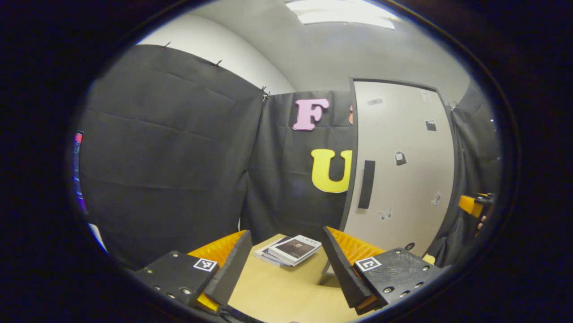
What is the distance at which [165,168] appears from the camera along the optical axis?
0.619m

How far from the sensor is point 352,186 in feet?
1.251

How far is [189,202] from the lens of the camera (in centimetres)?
73.3

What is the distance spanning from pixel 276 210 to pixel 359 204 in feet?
2.507

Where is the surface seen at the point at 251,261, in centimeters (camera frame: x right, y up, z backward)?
(-18.2, -59.9, -57.8)

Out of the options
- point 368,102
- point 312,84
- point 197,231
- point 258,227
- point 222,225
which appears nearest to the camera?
point 368,102

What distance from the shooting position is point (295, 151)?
105.5cm

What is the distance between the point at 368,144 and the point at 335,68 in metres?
2.425

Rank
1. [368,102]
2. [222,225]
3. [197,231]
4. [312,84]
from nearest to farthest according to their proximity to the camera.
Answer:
[368,102]
[197,231]
[222,225]
[312,84]

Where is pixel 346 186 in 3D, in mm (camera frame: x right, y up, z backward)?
(377, -166, -817)

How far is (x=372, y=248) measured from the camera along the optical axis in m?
0.083

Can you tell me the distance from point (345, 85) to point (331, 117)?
197.6 centimetres

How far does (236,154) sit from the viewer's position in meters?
1.063

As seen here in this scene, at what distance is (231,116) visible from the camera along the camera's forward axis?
103.3 centimetres

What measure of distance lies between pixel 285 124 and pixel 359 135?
83.3 centimetres

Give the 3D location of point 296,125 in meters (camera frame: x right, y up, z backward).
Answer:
(0.083, 0.339, -1.110)

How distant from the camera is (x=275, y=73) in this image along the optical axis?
213.7 centimetres

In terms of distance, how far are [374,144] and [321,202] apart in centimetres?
63.6

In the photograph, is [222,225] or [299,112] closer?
[222,225]

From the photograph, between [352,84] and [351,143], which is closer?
[352,84]

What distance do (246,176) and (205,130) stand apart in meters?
0.525

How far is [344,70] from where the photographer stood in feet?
6.080

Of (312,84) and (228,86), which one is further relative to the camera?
(312,84)
